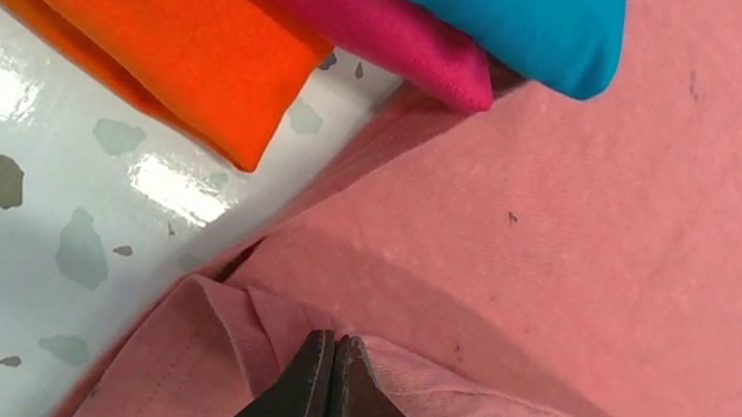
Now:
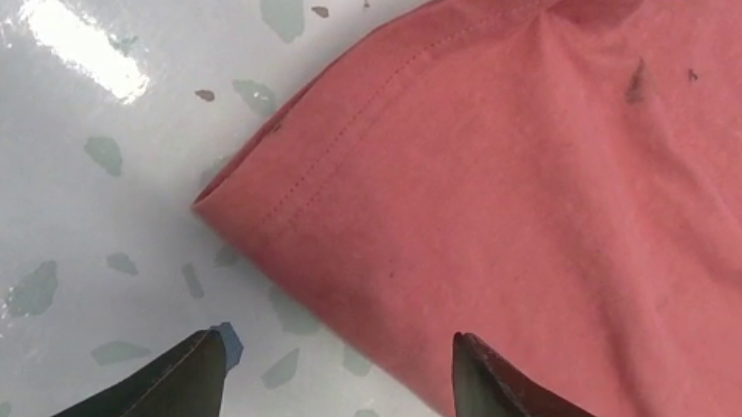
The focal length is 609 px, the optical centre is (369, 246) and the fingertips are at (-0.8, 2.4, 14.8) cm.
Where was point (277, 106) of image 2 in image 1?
[93, 356]
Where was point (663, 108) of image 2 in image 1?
[488, 254]
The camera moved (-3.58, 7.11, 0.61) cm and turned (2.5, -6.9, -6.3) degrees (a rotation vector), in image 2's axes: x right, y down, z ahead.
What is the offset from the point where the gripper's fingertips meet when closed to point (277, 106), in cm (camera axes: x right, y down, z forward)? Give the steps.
In image 1: (93, 356)
Lens distortion: small
With the camera's turn undone = (93, 356) rotated by (-2.5, 6.9, 6.3) degrees = (164, 352)
Shift in y = 352 − 106 = 246 px
Pixels from centre = 352 − 246 = 106 px
Depth = (focal length × move down − pixels from centre × move ahead) / shift = (609 × 7.11 − 106 × 0.61) / 246 = (4329.99 − 64.66) / 246 = 4265.33 / 246 = 17.3 cm
Right of the camera = (x − centre x) × depth / focal length = (277 − 369) × 17.3 / 609 = -2.6 cm
Down from the camera = (y − centre y) × depth / focal length = (106 − 246) × 17.3 / 609 = -4.0 cm
Offset = (right, down, depth) − fingertips = (-2.6, -4.0, 17.3) − (-0.8, 2.4, 14.8) = (-1.8, -6.4, 2.5) cm
Between the fingers? no
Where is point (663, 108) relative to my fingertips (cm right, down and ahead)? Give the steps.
In image 1: (488, 254)
Lens distortion: small
With the camera's turn undone = (488, 254) rotated by (-2.5, 6.9, 6.3) degrees = (563, 299)
Shift in y = 299 − 108 = 191 px
Pixels from centre = 299 − 246 = 53 px
Depth = (focal length × move down − pixels from centre × move ahead) / shift = (609 × 7.11 − 53 × 0.61) / 191 = (4329.99 − 32.33) / 191 = 4297.66 / 191 = 22.5 cm
Right of the camera ≈ 11.0 cm
Down from the camera ≈ -5.2 cm
Offset = (right, down, depth) − fingertips = (11.0, -5.2, 22.5) − (-0.8, 2.4, 14.8) = (11.8, -7.6, 7.7) cm
Between the fingers? no
